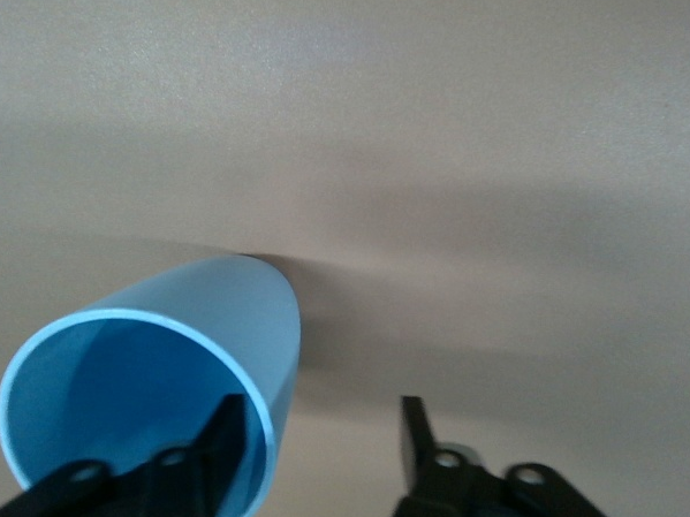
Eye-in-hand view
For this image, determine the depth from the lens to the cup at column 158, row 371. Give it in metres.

0.186 metres.

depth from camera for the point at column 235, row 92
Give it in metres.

0.197 metres.

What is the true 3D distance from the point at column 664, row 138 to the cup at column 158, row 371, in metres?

0.238 metres.

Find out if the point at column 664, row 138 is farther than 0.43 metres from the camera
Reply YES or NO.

NO.

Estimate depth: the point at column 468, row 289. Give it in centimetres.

21.3 centimetres.

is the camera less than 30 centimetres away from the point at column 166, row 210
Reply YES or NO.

YES.

